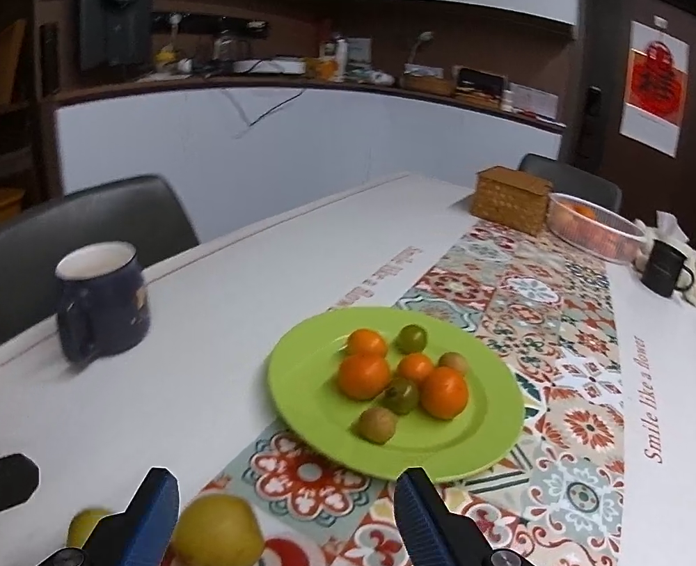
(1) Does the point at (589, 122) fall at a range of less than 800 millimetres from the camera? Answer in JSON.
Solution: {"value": false}
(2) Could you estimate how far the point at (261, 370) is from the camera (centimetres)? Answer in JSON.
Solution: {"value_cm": 36.4}
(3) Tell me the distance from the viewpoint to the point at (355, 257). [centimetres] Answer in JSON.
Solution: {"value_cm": 61.0}
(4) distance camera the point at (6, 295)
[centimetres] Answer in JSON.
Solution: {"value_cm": 38.2}
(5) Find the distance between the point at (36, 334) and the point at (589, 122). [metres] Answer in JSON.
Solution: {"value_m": 2.420}
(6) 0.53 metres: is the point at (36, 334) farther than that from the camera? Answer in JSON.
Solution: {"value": false}
